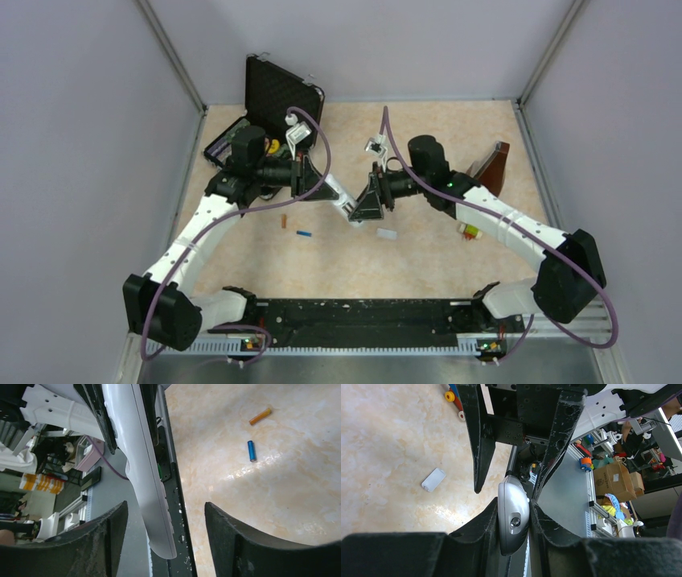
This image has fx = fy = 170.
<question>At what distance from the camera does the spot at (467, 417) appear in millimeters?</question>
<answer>Seen from the camera, the spot at (467, 417) lies at a depth of 175 millimeters.</answer>
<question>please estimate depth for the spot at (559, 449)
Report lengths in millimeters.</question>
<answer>The spot at (559, 449) is at a depth of 170 millimeters.</answer>
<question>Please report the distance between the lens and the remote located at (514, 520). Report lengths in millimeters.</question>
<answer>The remote located at (514, 520) has a depth from the camera of 103 millimeters.</answer>
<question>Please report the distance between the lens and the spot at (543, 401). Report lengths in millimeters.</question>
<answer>By my estimate, the spot at (543, 401) is 158 millimeters from the camera.</answer>
